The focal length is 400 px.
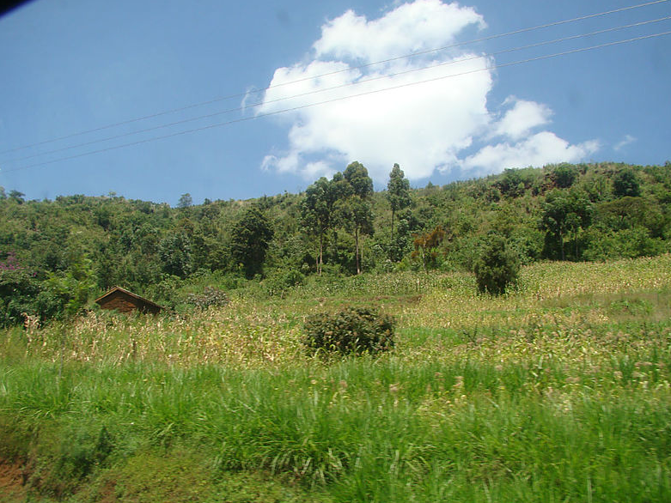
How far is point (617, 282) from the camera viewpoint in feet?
65.0

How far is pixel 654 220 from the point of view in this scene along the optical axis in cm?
3747

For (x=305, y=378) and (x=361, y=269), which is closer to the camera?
(x=305, y=378)

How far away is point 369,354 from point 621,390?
12.0 ft

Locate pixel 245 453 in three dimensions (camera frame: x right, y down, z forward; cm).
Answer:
(-76, 170, 329)

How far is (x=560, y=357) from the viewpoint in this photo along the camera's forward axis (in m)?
5.63

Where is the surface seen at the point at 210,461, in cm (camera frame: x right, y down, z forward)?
(-106, 177, 329)

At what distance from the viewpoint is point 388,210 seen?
60763 mm

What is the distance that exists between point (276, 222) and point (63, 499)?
5155 centimetres

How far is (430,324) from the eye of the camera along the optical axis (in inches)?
514

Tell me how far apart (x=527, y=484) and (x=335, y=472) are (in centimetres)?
136

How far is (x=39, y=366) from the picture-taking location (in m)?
5.69

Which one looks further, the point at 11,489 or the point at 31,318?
the point at 31,318

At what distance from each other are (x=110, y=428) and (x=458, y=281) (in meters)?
24.5

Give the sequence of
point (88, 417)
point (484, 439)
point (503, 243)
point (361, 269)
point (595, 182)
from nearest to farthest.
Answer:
point (484, 439)
point (88, 417)
point (503, 243)
point (361, 269)
point (595, 182)

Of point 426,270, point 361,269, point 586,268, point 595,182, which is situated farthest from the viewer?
point 595,182

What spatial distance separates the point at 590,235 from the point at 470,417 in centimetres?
4294

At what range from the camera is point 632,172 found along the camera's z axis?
2138 inches

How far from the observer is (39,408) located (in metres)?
4.47

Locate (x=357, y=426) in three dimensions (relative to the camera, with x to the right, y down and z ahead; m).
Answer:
(0.19, 1.46, 3.29)

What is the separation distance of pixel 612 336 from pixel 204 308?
16542mm

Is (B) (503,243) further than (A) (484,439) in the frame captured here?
Yes

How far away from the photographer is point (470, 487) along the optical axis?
8.82ft
